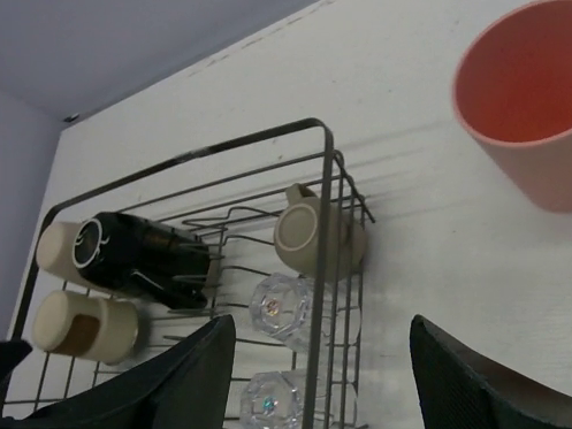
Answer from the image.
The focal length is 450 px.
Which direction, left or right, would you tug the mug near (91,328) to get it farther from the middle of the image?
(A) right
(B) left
(B)
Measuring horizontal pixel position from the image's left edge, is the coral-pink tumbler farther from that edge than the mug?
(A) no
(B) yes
(B)
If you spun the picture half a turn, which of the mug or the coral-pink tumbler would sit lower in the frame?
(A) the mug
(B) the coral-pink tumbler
(B)
